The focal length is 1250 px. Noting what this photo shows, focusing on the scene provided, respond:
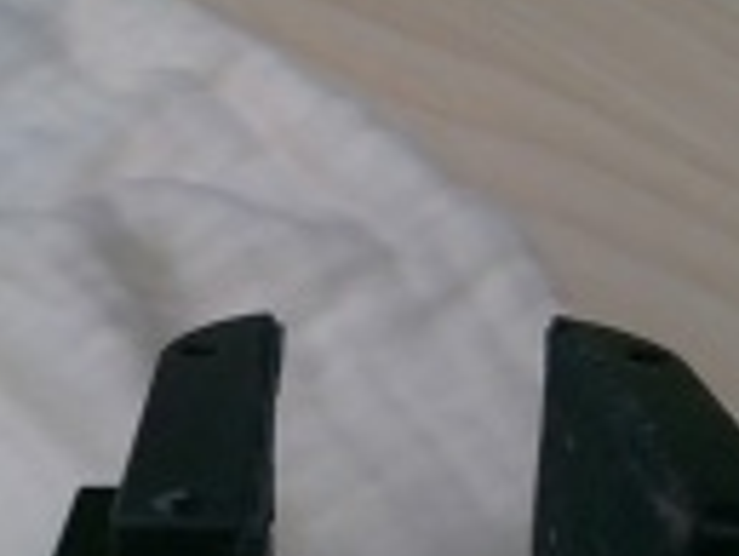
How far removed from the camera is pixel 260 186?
20.1 cm

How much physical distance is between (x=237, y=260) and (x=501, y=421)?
0.156ft

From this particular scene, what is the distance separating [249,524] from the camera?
2.85 inches

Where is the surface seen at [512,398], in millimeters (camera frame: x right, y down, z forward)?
(20, 17, 177)

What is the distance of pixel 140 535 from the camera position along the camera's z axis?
7.1 cm

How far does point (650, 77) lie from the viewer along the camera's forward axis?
0.22 meters

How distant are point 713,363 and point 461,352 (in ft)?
0.12

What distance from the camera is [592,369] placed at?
9.2cm

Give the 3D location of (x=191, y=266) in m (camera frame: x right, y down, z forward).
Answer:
(-0.028, -0.002, 0.191)

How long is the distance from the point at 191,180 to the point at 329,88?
0.096ft

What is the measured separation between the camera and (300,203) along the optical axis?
198mm

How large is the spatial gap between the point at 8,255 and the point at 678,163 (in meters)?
0.11

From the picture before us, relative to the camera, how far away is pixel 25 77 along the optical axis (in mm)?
215

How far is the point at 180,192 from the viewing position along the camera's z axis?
0.20m

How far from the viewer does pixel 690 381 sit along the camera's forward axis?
9.1 centimetres

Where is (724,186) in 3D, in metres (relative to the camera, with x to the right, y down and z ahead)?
(0.056, -0.014, 0.201)

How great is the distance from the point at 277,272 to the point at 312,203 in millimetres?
14

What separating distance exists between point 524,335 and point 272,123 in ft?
0.19
